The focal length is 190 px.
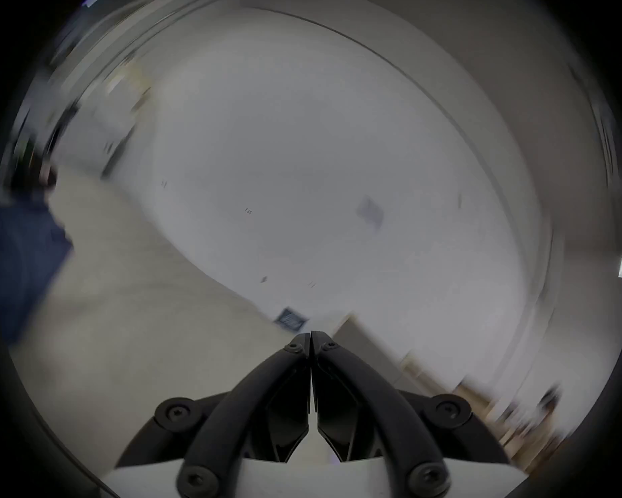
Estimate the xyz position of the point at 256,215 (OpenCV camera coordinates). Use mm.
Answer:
(-339, -209, 1148)

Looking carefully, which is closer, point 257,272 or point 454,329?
point 257,272

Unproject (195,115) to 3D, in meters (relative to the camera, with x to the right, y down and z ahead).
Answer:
(-0.859, -0.995, 1.022)

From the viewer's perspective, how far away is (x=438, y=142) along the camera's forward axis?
143.4 centimetres

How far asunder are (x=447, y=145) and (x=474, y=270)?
1.387m

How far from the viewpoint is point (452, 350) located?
160.1 cm

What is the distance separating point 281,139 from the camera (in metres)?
1.155

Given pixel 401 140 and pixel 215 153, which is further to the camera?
pixel 401 140

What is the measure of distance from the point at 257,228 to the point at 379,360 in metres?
0.982

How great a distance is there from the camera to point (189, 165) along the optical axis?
104.2 cm

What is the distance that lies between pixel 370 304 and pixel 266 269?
78.7 cm

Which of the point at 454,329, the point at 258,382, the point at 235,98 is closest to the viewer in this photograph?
the point at 258,382

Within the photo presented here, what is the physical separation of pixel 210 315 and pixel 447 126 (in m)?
2.668

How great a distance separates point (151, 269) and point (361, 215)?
1251mm

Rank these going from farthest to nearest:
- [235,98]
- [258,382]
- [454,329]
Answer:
[454,329]
[235,98]
[258,382]

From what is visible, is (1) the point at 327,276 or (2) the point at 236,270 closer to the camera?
(2) the point at 236,270

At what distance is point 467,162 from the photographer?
1546 millimetres

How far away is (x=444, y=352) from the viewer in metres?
1.567

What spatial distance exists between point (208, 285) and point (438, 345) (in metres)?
2.131

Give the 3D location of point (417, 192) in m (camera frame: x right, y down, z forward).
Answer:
(0.879, -0.474, 1.377)

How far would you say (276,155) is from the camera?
115.5cm

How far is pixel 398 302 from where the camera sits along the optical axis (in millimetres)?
1382

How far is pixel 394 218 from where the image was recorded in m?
1.340
